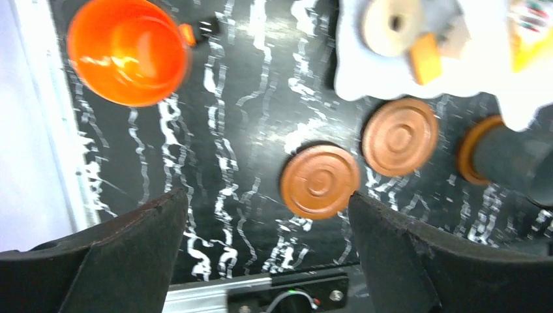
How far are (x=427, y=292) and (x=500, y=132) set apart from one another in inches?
16.61

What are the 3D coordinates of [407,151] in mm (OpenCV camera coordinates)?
(189, -11, 392)

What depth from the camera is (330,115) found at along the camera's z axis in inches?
14.20

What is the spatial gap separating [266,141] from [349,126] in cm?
11.1

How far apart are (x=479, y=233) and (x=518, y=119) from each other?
33.4cm

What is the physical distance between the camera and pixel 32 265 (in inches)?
2.07

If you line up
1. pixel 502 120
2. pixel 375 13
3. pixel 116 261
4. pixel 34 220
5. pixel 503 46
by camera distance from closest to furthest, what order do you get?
pixel 116 261, pixel 503 46, pixel 375 13, pixel 34 220, pixel 502 120

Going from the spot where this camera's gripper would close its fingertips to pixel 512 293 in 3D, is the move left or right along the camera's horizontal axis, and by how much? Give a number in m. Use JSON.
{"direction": "right", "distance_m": 0.046}

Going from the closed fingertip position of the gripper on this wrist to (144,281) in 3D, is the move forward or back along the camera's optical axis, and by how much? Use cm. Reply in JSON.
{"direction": "back", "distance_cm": 5.1}

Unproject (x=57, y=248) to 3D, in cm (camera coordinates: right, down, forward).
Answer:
(-5.3, 2.2, 6.9)

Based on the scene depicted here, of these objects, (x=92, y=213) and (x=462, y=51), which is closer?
(x=462, y=51)

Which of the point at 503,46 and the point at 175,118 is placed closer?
the point at 503,46

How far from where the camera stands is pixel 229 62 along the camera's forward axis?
0.317 meters

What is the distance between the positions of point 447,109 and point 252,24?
290mm

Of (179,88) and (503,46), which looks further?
(179,88)

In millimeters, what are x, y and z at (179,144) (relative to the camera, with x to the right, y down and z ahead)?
(-110, -18, 338)

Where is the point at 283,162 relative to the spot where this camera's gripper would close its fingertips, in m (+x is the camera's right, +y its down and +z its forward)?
(0.019, -0.013, 0.222)

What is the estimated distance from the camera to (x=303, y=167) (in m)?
0.366

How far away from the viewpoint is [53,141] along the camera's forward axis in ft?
1.030

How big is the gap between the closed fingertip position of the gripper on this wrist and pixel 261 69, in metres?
0.214

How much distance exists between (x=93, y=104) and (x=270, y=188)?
0.751ft

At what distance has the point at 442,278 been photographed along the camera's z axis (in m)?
0.066

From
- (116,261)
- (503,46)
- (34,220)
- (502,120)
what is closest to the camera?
(116,261)

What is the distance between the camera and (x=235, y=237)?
0.396 m

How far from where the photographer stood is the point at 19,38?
283mm

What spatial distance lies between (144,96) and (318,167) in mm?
224

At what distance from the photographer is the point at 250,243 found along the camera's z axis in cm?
40.5
